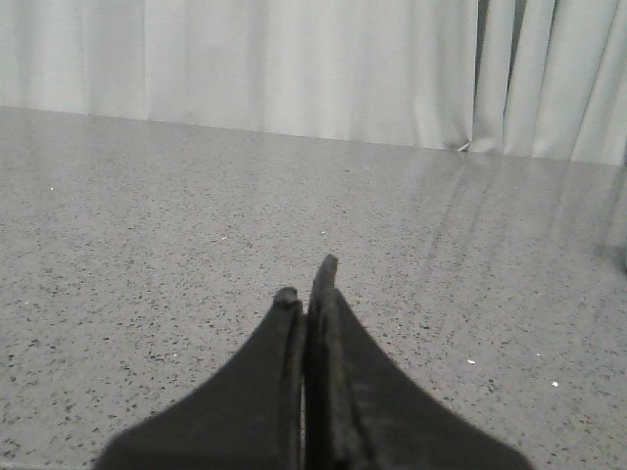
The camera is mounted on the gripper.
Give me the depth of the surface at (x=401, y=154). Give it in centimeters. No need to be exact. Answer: Depth: 74 cm.
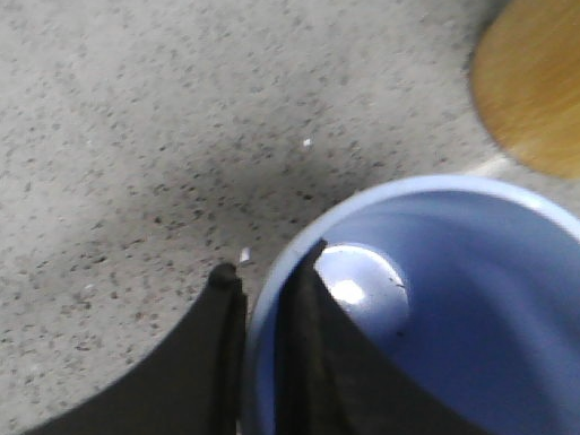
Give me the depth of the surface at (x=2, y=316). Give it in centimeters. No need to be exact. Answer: Depth: 21 cm.
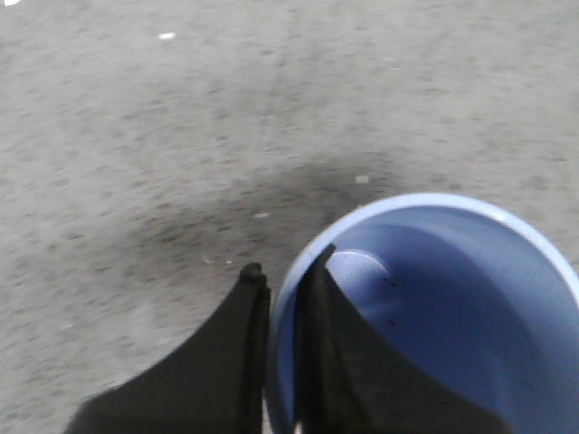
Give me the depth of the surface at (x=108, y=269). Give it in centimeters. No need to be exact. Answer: Depth: 20 cm.
